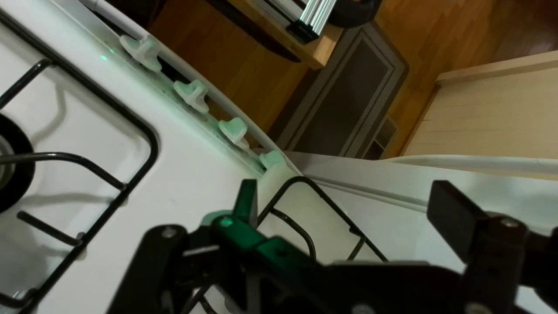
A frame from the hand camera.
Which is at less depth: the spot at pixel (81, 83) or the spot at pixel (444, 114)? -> The spot at pixel (81, 83)
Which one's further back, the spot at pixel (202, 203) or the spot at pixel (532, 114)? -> The spot at pixel (532, 114)
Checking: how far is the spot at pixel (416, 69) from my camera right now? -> Roughly 1.73 m
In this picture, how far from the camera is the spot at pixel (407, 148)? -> Roughly 1.73 m
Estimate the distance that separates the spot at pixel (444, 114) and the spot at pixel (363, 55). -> Roughly 0.56 m
